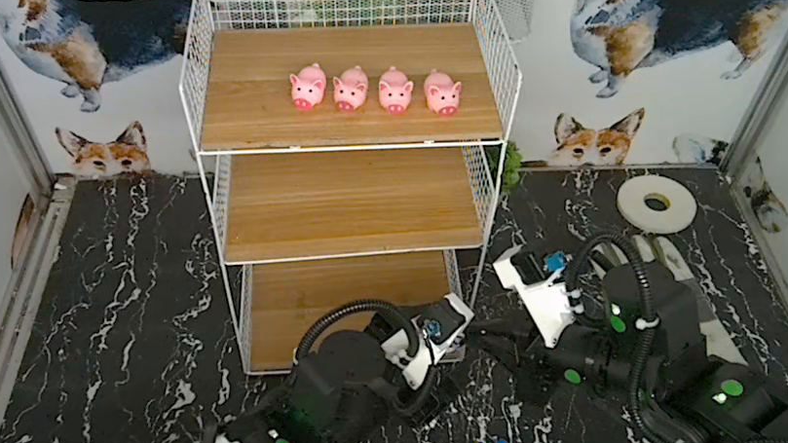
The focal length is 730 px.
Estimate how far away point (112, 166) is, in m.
1.260
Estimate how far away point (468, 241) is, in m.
0.833
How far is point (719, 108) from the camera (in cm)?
118.6
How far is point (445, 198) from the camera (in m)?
0.863
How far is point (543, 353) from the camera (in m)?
0.661
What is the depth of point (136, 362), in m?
1.017
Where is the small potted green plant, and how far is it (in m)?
(514, 153), 1.063 m
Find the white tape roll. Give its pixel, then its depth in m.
(649, 201), 1.201 m
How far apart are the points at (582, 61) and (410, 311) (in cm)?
58.6
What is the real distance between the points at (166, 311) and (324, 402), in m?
0.559
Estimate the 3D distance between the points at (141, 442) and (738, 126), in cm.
105.3
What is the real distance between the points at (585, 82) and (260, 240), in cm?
62.1
